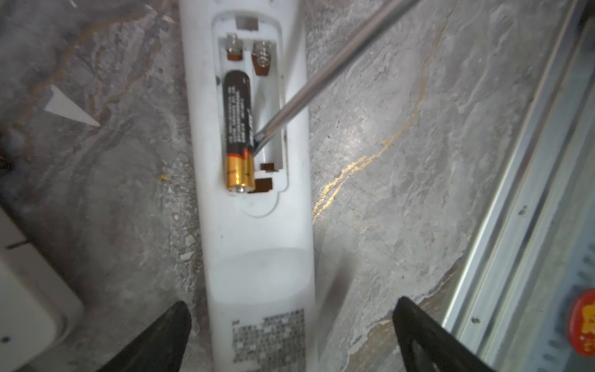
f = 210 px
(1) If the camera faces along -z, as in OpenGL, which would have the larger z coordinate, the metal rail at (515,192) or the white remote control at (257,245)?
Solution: The white remote control.
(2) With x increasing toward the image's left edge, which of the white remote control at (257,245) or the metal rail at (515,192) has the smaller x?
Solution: The metal rail.
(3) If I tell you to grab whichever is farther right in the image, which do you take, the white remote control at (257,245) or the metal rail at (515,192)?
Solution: The metal rail.
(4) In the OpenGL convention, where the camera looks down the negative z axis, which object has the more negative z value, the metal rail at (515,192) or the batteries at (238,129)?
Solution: The metal rail.
